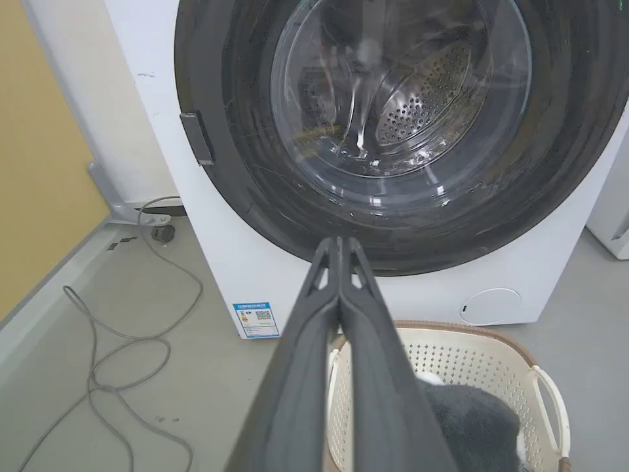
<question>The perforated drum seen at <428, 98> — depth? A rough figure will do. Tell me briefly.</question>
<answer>Maybe 41 centimetres.</answer>
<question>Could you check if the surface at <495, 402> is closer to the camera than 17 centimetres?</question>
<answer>No.</answer>
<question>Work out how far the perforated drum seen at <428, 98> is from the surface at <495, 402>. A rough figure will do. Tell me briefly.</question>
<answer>~42 centimetres</answer>
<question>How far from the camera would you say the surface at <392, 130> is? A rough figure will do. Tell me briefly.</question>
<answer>Approximately 44 centimetres.</answer>
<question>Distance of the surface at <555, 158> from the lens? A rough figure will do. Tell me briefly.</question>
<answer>Approximately 36 centimetres.</answer>
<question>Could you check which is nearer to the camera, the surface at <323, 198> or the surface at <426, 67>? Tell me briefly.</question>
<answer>The surface at <426, 67>.</answer>
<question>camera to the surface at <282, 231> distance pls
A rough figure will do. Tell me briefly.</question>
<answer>Looks like 46 centimetres.</answer>
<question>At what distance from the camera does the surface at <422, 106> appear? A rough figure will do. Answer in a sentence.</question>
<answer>It's 42 centimetres away.</answer>
